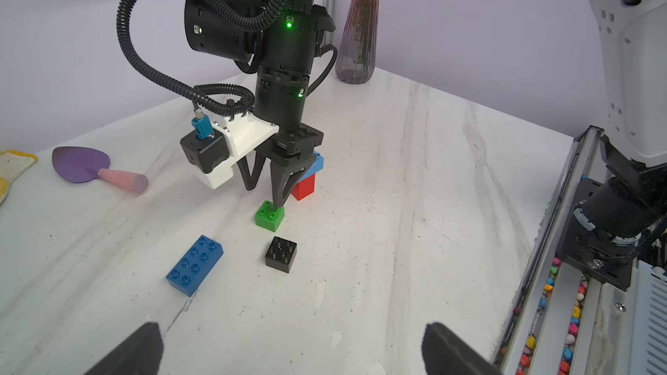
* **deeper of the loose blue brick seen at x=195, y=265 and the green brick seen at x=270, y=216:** the green brick
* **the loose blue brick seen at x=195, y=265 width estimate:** 37 mm
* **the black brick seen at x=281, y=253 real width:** 37 mm
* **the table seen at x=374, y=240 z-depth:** 374 mm
